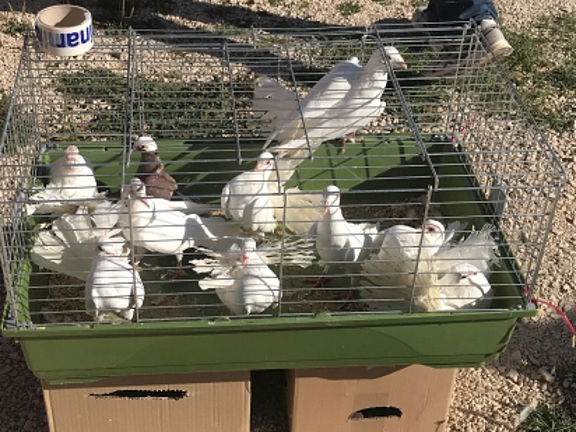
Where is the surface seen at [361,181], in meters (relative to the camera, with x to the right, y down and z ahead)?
(0.34, -0.16, 4.04)

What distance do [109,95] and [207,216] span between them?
1365 millimetres

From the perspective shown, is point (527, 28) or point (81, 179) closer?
point (81, 179)

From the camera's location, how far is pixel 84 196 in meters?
3.53

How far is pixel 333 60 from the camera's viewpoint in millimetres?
5926

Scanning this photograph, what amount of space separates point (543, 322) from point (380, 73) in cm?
136

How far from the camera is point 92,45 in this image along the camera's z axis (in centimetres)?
348

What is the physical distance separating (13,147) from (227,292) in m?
1.31

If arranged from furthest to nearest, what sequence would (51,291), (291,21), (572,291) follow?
(291,21)
(572,291)
(51,291)

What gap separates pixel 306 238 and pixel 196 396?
2.51ft

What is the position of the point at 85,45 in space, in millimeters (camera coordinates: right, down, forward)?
(-810, -684, 3397)

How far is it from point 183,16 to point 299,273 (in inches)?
130

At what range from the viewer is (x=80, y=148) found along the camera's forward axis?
3.90 m

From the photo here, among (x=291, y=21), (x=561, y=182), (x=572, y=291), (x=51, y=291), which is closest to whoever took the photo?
(x=561, y=182)

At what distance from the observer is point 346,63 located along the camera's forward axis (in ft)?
13.2

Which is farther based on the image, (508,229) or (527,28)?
(527,28)

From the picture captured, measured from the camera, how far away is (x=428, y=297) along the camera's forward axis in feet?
10.6

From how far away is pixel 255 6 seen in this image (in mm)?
6592

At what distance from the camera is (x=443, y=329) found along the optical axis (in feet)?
10.2

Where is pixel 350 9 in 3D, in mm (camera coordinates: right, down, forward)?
(468, -1570, 6576)

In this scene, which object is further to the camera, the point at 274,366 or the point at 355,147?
the point at 355,147

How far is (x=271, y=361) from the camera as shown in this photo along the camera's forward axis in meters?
3.12

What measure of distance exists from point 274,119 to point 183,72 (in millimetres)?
1693
